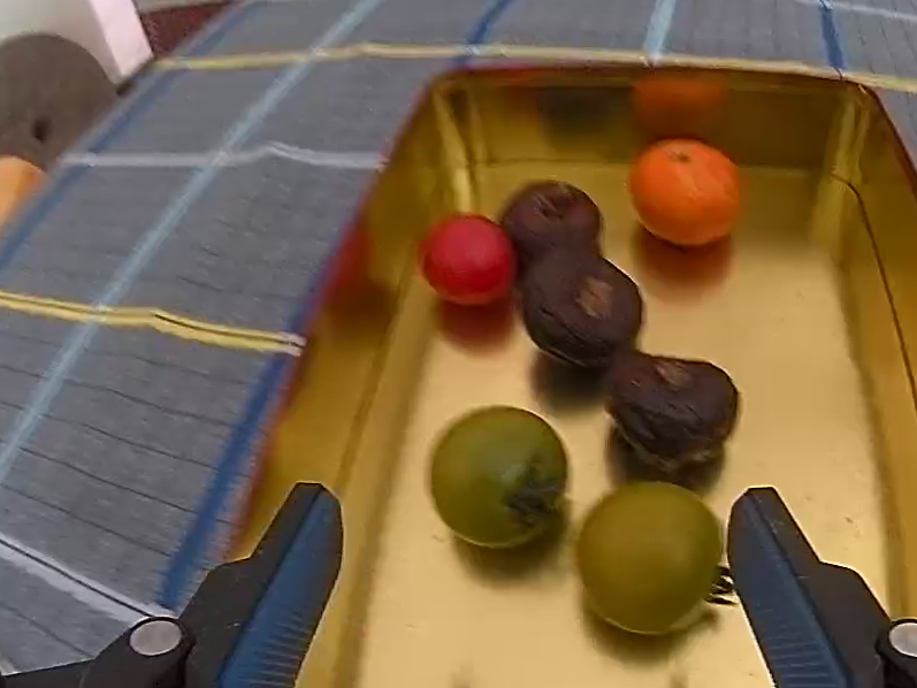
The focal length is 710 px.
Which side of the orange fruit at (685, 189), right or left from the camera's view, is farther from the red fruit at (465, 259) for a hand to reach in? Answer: right
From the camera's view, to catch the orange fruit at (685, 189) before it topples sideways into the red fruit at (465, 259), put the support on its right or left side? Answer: left
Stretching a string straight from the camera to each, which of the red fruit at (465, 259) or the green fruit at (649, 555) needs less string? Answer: the green fruit
